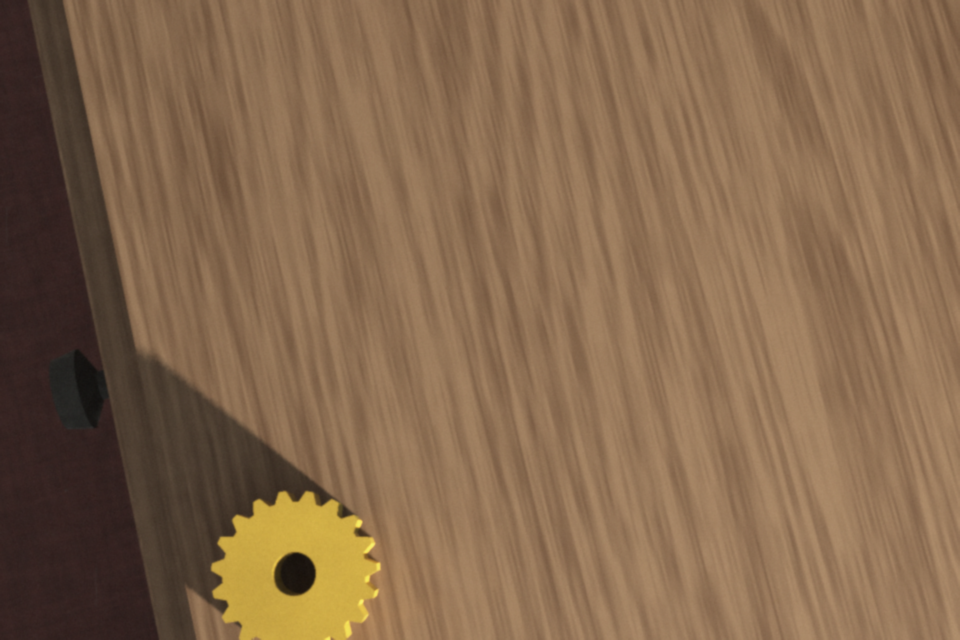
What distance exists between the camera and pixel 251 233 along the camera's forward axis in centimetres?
45.1

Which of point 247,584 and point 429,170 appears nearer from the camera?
point 247,584

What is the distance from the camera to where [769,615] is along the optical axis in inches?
17.27

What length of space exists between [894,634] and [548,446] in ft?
0.373

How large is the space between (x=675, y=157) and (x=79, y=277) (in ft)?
1.223

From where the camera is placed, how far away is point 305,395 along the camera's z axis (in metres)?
0.445

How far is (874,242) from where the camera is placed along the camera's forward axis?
1.494ft

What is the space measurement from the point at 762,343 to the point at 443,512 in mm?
107

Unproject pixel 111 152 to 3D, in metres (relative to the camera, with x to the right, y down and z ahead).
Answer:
(-0.110, -0.050, 0.454)

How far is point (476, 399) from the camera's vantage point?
0.446 m

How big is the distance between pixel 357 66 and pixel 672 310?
0.395ft

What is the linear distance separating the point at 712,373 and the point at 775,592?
66mm

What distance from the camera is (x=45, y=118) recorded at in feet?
2.434

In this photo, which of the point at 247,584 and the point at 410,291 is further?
the point at 410,291

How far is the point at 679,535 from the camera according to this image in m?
0.441

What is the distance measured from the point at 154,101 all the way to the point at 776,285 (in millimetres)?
195

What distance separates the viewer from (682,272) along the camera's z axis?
1.485ft

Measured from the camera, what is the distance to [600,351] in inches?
17.66

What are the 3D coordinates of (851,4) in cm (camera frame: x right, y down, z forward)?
(11.4, -9.7, 46.6)

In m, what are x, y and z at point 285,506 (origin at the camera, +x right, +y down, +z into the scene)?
(-0.054, 0.052, 0.419)
